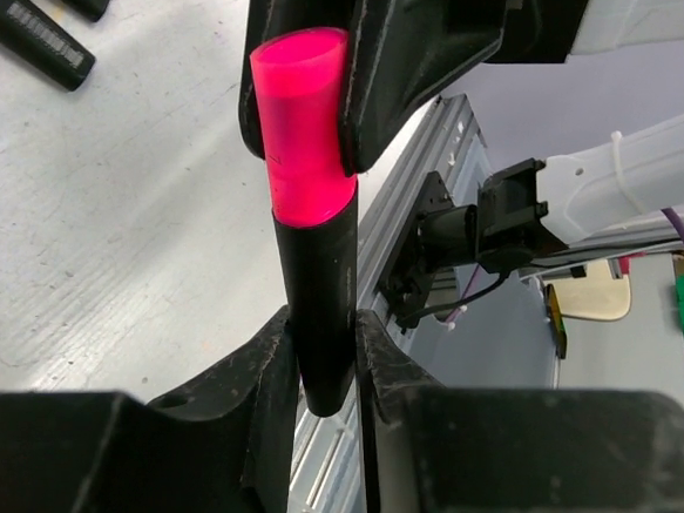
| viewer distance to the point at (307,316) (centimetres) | 12.0 |
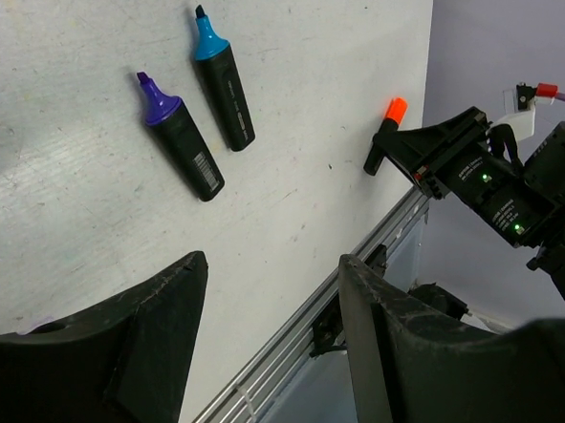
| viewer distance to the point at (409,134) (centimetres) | 45.0 |
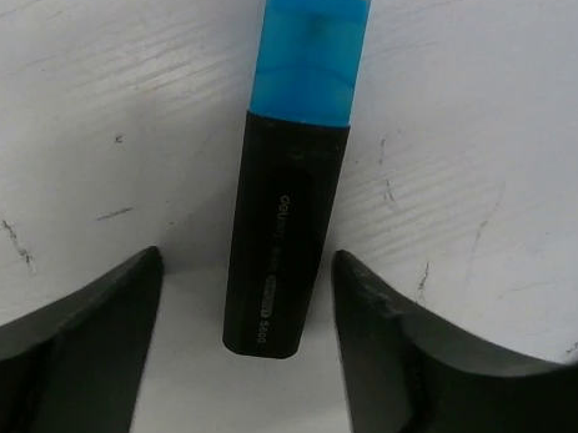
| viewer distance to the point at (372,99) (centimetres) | 14.0 |
